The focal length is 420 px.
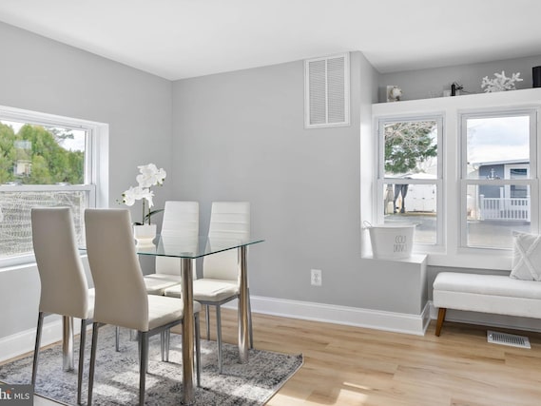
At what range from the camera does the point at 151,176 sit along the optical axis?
3.02 meters

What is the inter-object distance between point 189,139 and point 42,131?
4.90 ft

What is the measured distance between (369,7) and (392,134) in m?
1.55

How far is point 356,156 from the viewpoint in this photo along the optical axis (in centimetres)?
370

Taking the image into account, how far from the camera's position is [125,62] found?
392cm

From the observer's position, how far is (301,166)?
3.93m

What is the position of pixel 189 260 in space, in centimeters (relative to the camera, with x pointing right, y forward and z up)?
(-46, 236, -32)

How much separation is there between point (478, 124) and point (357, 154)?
46.4 inches

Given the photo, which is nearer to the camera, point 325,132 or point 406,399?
point 406,399

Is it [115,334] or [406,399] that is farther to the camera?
[115,334]

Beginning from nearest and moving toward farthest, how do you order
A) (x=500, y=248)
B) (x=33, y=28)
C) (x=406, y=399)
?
(x=406, y=399), (x=33, y=28), (x=500, y=248)

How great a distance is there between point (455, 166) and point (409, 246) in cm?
87

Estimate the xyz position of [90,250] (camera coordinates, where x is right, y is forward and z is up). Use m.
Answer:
(-0.97, 2.26, -0.26)

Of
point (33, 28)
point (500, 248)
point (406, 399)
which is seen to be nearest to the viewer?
point (406, 399)

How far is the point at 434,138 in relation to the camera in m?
3.95

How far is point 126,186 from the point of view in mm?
3985

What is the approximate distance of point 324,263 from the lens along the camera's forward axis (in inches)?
151

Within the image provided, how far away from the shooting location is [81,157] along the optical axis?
3.74 m

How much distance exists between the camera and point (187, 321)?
2.34 m

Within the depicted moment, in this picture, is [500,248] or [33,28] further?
[500,248]

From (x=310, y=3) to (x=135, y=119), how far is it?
2.16 meters

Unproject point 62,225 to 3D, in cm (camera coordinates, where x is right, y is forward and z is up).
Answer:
(-119, 238, -13)

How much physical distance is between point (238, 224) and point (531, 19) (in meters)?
2.65
